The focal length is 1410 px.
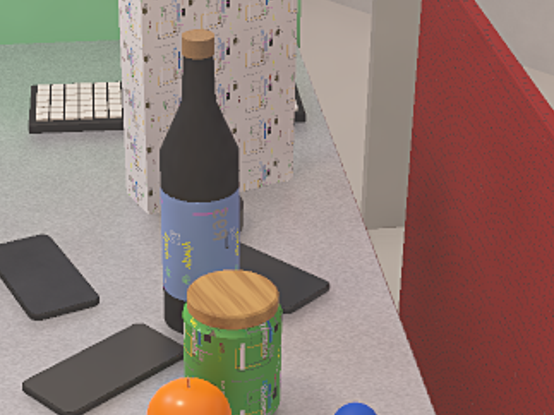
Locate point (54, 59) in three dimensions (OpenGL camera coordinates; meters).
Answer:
(-0.321, 0.213, -2.035)

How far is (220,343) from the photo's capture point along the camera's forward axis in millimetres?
1216

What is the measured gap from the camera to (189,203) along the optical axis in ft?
4.356

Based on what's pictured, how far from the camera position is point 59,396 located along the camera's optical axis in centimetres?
128.7

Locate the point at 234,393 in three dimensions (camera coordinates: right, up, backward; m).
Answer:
(-0.038, -0.164, -1.239)

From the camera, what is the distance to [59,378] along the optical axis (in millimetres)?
1314

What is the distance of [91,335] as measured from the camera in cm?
139.5

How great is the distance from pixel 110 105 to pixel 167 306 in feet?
1.692

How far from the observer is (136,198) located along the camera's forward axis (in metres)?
1.641

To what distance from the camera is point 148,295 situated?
57.63 inches

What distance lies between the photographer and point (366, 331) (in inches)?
55.53

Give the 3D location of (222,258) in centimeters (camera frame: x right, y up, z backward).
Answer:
(-5.3, -4.9, -136.3)

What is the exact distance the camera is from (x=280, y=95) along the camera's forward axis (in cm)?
164.3
